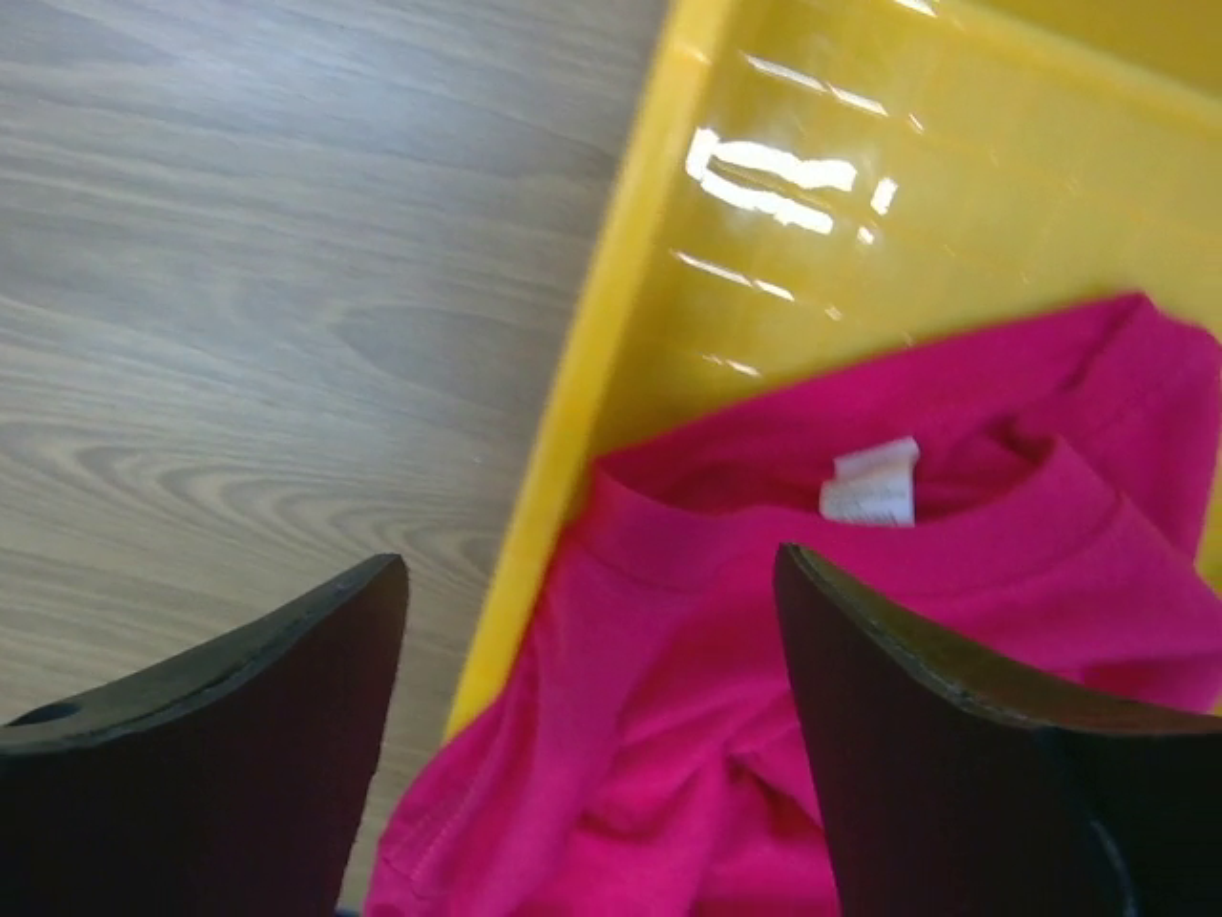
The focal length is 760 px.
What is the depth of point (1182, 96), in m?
0.212
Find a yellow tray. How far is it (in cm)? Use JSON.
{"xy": [802, 285], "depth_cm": 23.4}
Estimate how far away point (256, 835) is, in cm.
8.6
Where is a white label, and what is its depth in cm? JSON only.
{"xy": [869, 482], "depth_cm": 24.4}
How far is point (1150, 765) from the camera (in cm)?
4.5
